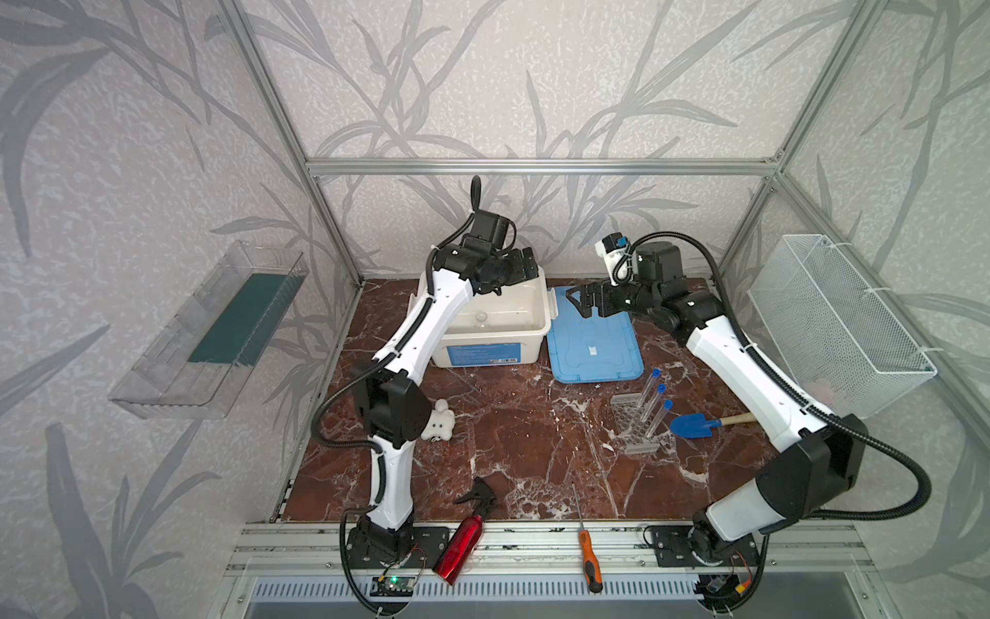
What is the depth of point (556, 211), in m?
1.10
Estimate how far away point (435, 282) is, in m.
0.58
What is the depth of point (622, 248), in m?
0.69
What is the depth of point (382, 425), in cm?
54.7
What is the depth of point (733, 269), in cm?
120.9
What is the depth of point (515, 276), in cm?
76.9
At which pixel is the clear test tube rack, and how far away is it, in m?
(629, 428), 0.912 m
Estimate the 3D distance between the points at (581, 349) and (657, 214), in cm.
45.9
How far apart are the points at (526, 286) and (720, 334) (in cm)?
61.5
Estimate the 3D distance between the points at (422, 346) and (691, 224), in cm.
93.9
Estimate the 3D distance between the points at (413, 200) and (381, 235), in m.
0.17
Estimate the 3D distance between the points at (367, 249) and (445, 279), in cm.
71.4
